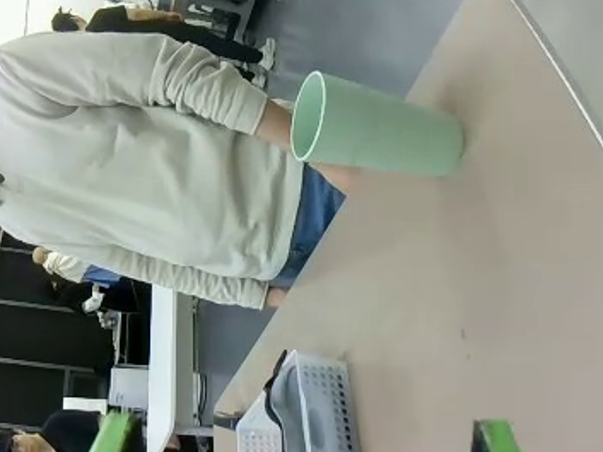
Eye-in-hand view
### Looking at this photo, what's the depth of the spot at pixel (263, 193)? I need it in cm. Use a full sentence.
The spot at pixel (263, 193) appears at a camera distance of 102.1 centimetres.

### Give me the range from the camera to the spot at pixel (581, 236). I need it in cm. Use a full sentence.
In this image, the depth of the spot at pixel (581, 236) is roughly 44.0 centimetres.

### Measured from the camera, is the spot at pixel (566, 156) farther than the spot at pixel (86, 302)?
no

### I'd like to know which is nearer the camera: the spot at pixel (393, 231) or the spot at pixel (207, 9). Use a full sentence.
Comparing the spot at pixel (393, 231) with the spot at pixel (207, 9), the nearer to the camera is the spot at pixel (393, 231).

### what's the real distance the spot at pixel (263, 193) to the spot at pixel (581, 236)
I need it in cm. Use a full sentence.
The straight-line distance between the spot at pixel (263, 193) and the spot at pixel (581, 236) is 64.6 centimetres.

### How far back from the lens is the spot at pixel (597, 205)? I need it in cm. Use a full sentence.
Looking through the camera, the spot at pixel (597, 205) is about 42.9 centimetres away.

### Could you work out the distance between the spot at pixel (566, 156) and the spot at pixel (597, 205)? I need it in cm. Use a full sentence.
A string stretched from the spot at pixel (566, 156) to the spot at pixel (597, 205) would measure 5.6 centimetres.

